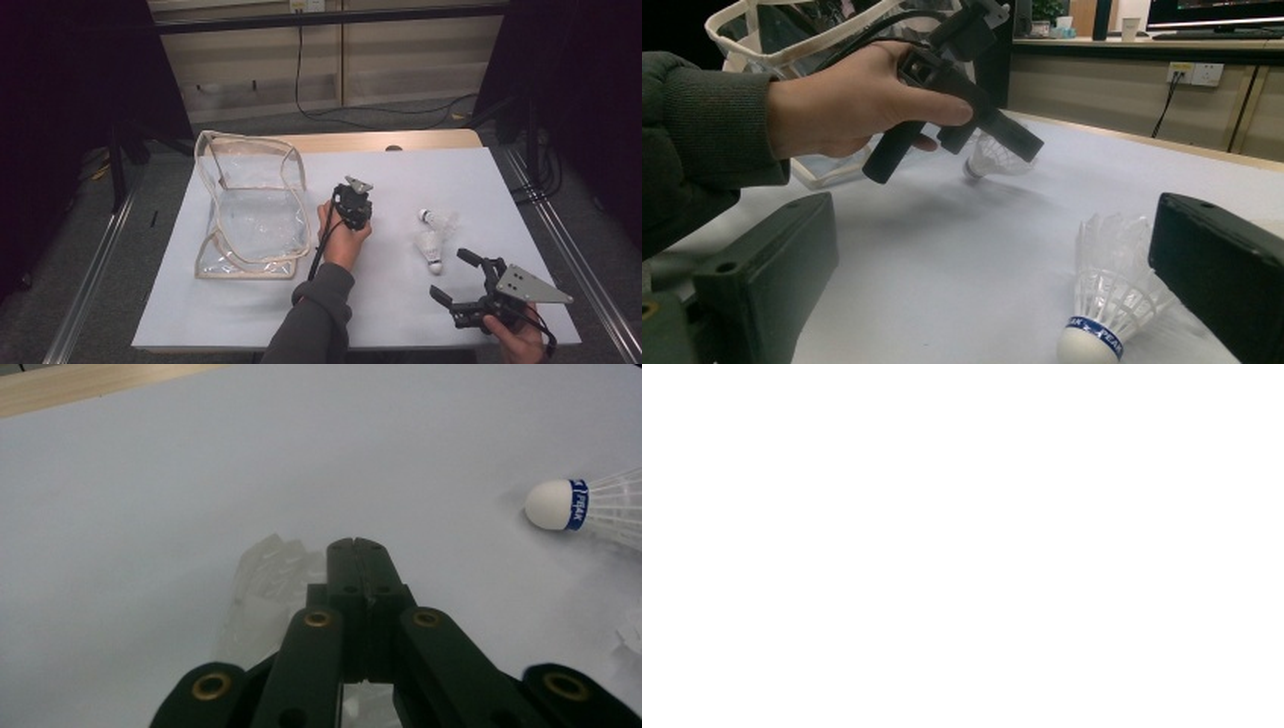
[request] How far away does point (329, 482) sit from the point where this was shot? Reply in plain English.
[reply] 7.5 in.
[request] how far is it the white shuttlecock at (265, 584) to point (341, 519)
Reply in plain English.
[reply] Somewhere around 2.2 in.
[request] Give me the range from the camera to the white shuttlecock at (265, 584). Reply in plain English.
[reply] Around 5.8 in.
